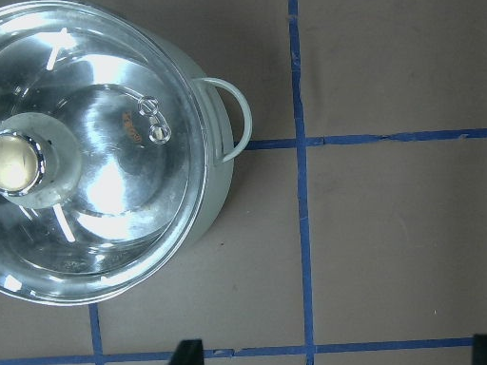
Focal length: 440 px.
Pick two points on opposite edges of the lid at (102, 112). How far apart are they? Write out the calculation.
Physical size: about 22.7 cm
Edges: (102, 10), (102, 297)
Apparent size = 297 - 10 = 287 px
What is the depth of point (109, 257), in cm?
40.0
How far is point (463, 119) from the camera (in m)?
0.477
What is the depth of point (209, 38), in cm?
46.7
